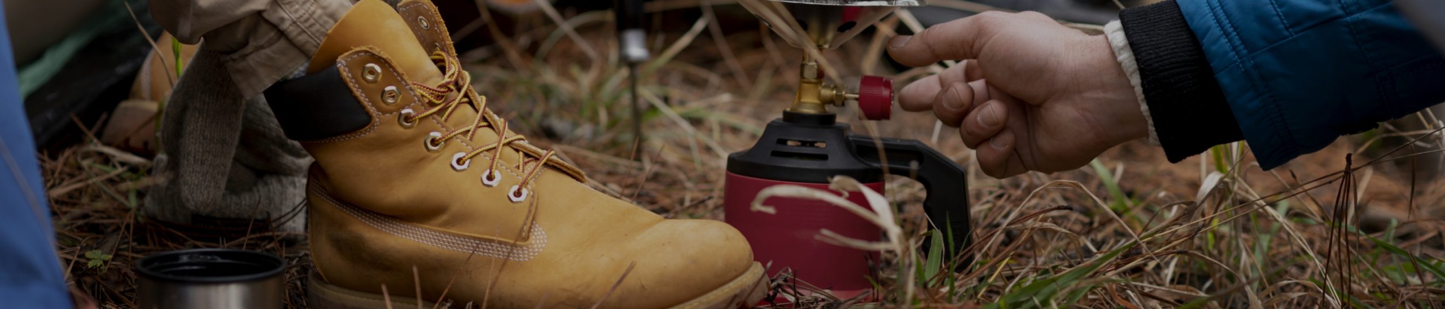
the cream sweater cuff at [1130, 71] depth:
36in.
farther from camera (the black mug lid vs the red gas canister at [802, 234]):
The red gas canister.
